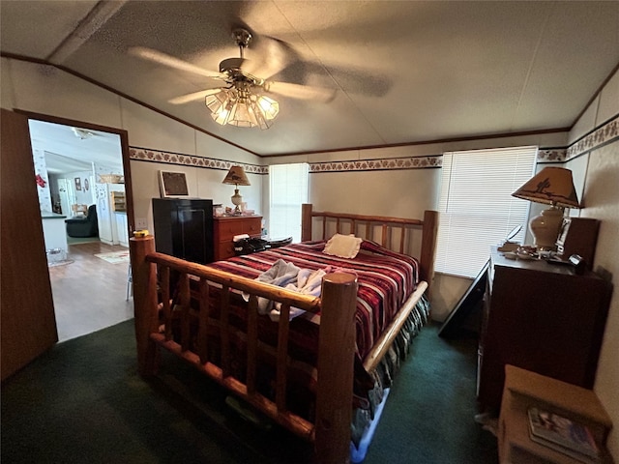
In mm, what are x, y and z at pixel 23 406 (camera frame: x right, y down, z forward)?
(-1779, 1086, 1566)

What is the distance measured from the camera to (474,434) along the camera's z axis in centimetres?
148

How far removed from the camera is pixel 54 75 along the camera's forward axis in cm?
209

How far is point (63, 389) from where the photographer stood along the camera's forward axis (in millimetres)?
1713

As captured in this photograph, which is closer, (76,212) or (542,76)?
(542,76)

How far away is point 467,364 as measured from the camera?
211 centimetres

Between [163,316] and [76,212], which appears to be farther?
[76,212]

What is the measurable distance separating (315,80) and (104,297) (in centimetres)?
356

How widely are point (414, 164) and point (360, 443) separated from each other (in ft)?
8.31

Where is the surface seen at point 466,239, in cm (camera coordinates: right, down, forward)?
(162, 7, 259)

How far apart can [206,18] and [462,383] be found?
294 centimetres

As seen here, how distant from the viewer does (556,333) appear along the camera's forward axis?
1313mm

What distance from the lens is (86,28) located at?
158 centimetres

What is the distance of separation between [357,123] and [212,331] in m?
2.24

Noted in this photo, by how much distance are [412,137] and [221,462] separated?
2.98 m

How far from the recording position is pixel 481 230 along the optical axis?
8.24ft

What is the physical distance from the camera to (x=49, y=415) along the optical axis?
1.51 meters

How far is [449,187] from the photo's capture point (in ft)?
8.60

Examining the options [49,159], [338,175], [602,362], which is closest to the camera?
[602,362]

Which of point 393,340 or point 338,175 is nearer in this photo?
point 393,340

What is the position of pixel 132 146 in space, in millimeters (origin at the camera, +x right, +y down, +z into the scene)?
(-1850, -897, 2639)

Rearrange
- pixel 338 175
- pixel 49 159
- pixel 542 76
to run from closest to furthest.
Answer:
pixel 542 76, pixel 338 175, pixel 49 159

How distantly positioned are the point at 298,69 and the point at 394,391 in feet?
7.86
